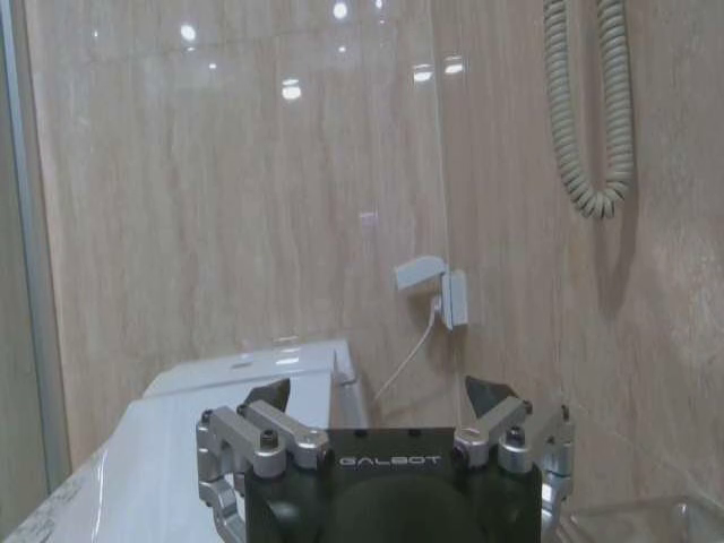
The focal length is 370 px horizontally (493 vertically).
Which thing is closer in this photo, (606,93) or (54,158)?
(606,93)

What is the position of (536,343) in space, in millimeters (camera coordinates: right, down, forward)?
(238, 68, 500)

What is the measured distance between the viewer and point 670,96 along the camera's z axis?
0.25 m

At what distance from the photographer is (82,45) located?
102.6cm

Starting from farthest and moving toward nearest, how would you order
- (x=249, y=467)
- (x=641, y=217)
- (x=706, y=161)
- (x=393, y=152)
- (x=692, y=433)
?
(x=393, y=152) > (x=641, y=217) > (x=692, y=433) > (x=706, y=161) > (x=249, y=467)

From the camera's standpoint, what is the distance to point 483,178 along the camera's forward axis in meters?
0.67

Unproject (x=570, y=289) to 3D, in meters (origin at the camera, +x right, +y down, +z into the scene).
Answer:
(0.229, 0.010, 0.401)

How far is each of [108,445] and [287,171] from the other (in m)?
0.61

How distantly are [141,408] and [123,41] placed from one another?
81.2 cm

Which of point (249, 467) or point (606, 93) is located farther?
point (606, 93)

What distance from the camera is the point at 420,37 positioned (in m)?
1.00

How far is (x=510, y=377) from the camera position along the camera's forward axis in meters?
0.61

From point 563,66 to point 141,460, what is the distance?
2.175 feet

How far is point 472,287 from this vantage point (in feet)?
2.60

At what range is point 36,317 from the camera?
38.00 inches

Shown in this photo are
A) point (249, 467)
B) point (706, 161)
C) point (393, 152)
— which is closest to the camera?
point (249, 467)

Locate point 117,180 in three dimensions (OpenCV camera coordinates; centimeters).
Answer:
(-67.7, -19.9, 100.1)

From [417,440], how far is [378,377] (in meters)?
0.85

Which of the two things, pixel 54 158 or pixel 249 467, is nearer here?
pixel 249 467

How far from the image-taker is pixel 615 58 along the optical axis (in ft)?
0.94

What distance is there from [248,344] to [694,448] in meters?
0.92

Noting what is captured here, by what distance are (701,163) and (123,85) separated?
48.42 inches

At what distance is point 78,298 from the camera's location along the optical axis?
1.00 m
